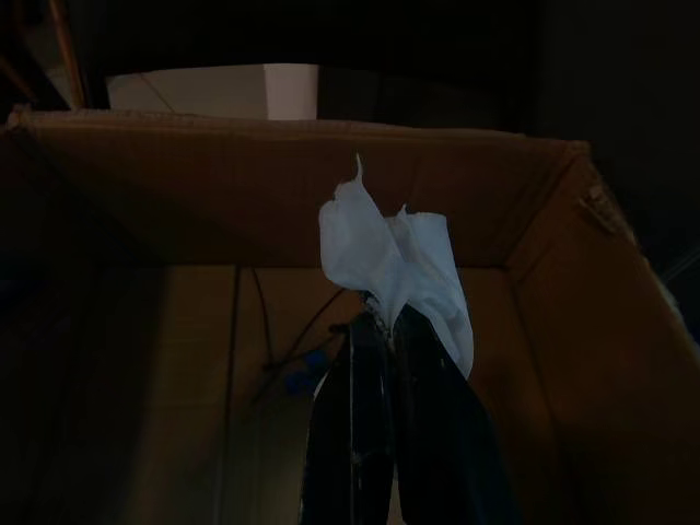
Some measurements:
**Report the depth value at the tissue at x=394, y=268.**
11.3 cm

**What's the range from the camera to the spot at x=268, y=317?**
39.3 cm

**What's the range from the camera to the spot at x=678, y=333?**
25.8 cm

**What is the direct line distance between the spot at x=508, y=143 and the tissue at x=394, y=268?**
24.5 cm

